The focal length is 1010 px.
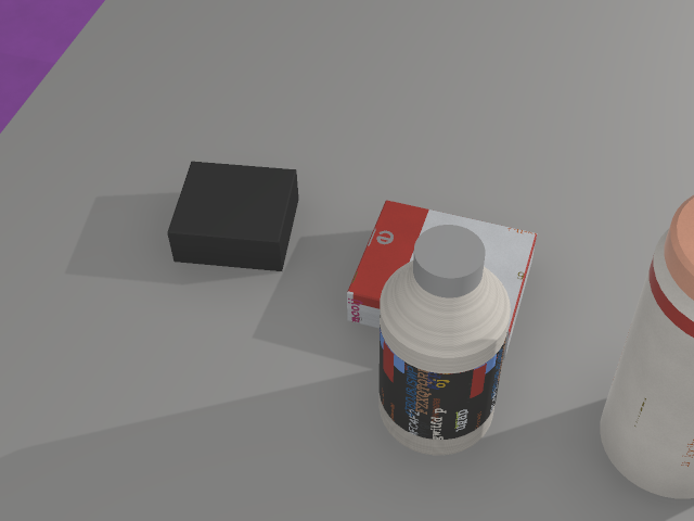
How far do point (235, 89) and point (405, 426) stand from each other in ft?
0.965

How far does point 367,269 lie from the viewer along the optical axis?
0.542 m

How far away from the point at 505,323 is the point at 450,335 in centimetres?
2.9

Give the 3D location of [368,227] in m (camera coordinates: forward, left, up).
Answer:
(0.597, -0.013, 0.020)

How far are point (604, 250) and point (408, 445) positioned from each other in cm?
17.4

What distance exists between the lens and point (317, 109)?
66.6cm

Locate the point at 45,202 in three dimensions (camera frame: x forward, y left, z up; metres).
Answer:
(0.615, 0.184, 0.035)

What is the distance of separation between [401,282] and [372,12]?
1.140ft

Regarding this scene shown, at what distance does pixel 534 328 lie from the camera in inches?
21.50

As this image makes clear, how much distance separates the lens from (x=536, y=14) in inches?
28.67

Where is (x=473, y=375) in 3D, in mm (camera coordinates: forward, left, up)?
(448, -56, -51)

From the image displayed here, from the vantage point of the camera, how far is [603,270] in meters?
0.571

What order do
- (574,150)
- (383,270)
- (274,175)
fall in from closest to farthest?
1. (383,270)
2. (274,175)
3. (574,150)

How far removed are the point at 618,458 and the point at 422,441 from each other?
9.3cm

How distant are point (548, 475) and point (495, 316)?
0.100m

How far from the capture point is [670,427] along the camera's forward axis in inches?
17.06

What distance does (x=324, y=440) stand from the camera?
1.653 ft

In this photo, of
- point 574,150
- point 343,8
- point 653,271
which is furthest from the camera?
point 343,8

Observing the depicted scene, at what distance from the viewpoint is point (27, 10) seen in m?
1.908

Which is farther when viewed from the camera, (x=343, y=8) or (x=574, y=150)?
(x=343, y=8)

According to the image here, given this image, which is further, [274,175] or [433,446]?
[274,175]

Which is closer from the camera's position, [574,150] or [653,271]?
[653,271]

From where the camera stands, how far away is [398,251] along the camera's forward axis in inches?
21.65
